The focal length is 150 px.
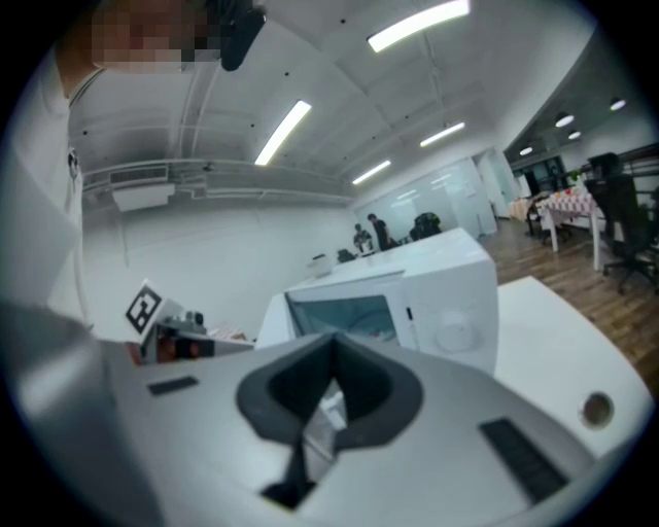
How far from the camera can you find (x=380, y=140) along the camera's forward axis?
3.767 meters

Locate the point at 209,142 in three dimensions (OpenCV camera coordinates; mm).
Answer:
(-2292, -2131, 1971)

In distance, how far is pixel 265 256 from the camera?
3240 mm

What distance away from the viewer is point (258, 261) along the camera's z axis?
3118 mm

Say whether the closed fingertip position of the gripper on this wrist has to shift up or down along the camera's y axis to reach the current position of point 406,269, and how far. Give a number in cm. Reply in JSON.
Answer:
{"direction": "up", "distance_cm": 3.9}

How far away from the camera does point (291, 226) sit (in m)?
3.915

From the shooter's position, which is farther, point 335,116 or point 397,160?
point 397,160

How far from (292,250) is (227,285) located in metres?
1.715

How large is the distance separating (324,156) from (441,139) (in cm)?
362.5

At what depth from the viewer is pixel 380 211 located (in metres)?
5.380

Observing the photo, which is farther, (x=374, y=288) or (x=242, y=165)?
(x=242, y=165)

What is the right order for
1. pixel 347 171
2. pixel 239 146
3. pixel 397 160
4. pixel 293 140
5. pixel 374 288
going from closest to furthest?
pixel 374 288 → pixel 239 146 → pixel 293 140 → pixel 397 160 → pixel 347 171

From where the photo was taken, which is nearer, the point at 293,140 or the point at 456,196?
the point at 293,140

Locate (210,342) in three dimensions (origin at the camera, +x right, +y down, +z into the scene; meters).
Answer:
(-0.135, 0.091, 0.130)

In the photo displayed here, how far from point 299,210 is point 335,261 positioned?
1.848 metres

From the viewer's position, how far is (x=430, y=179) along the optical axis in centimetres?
402.9

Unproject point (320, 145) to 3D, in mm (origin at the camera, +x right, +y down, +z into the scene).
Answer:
(-358, -2922, 3480)

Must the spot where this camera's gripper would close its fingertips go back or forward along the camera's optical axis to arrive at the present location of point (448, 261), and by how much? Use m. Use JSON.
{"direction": "forward", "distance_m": 0.044}

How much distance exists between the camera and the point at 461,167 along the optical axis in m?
3.366

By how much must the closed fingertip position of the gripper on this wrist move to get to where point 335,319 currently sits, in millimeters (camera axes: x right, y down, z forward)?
(9, 166, 426)

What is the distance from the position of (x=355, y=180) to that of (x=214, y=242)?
13.217 feet

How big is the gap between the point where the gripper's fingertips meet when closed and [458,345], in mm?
159

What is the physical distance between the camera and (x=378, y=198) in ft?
17.222

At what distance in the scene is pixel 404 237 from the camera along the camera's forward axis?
16.694ft

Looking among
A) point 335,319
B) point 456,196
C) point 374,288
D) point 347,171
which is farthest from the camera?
point 347,171

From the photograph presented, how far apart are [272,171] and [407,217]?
433.8cm

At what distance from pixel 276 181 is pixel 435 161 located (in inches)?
182.79
